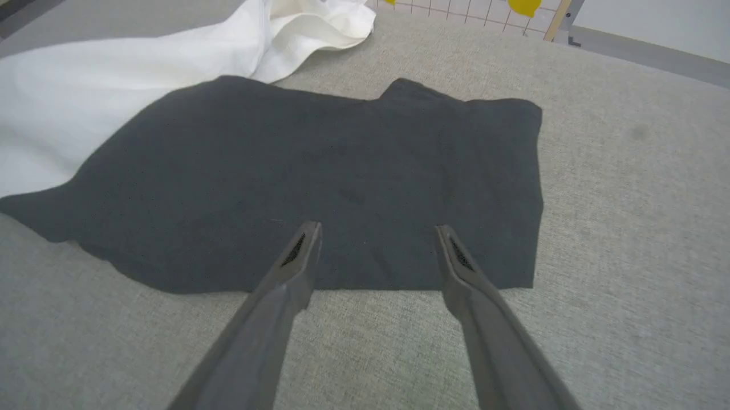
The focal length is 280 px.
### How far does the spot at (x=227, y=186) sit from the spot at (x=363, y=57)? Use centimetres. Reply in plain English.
About 16.5 cm, straight-line.

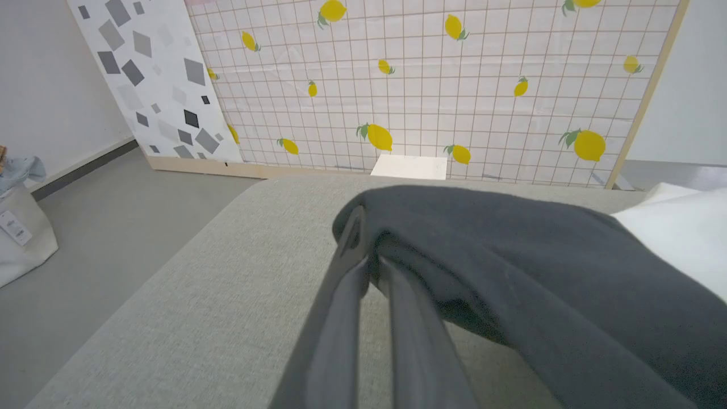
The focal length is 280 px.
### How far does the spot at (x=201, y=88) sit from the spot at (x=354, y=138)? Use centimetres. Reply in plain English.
About 56.8 cm, straight-line.

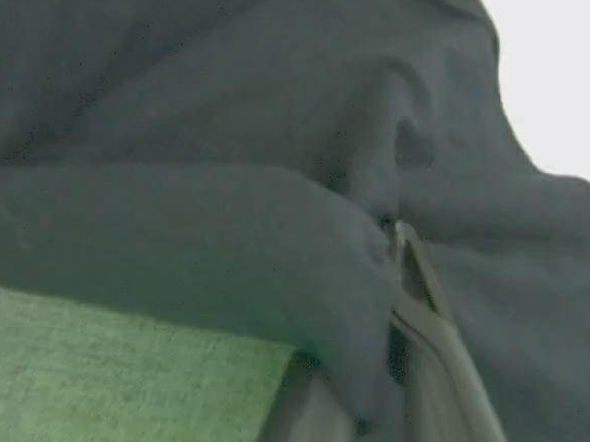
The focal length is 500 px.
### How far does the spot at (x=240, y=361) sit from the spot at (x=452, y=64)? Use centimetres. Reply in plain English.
About 9.5 cm, straight-line.

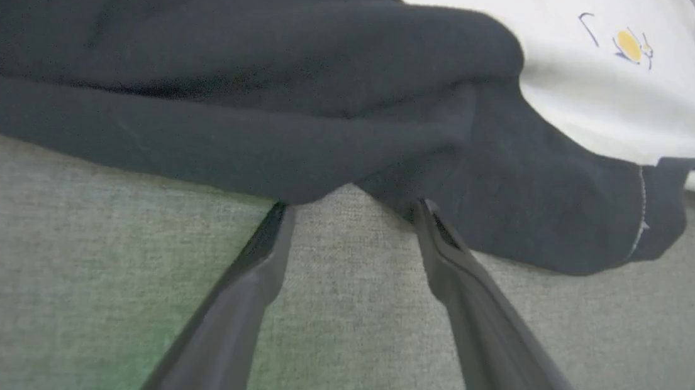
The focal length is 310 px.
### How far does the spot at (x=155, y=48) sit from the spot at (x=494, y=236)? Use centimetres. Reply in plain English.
About 14.2 cm, straight-line.

